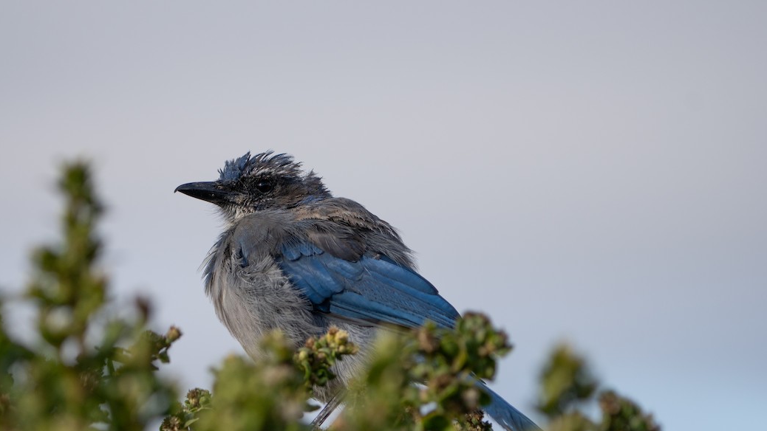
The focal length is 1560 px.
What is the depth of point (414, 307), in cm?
73.7
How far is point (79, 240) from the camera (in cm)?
37.5
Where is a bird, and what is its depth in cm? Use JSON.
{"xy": [315, 271], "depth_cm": 76.3}
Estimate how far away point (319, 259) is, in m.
0.770
